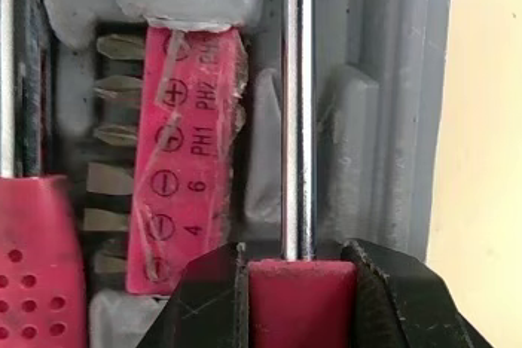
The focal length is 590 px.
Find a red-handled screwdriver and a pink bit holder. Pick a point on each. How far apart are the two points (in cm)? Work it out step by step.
Red-handled screwdriver: at (296, 85), depth ≈ 10.1 cm
Pink bit holder: at (188, 143), depth ≈ 10.3 cm
Offset in the image plane ≈ 2.1 cm
Depth offset = 10.3 - 10.1 = 0.2 cm
Straight-line distance = √(offset in the image plane² + depth offset²) = √(2.1² + 0.2²) = 2.1 cm
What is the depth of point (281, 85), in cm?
10.3
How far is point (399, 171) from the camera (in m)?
0.106
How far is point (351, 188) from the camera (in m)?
0.110
